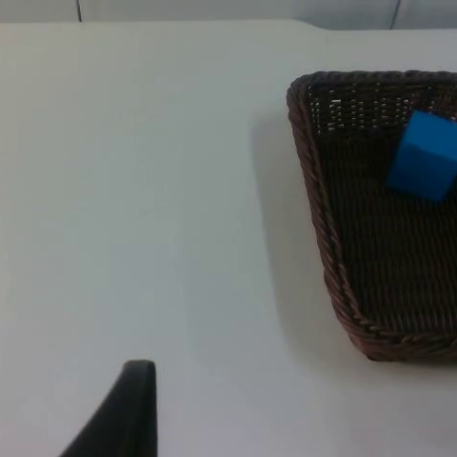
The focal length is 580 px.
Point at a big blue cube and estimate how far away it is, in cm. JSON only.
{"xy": [427, 157], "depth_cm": 48.9}
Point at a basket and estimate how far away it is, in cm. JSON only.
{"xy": [312, 189], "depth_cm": 45.5}
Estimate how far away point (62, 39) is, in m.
0.715
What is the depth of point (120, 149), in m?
0.587
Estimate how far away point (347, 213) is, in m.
0.519
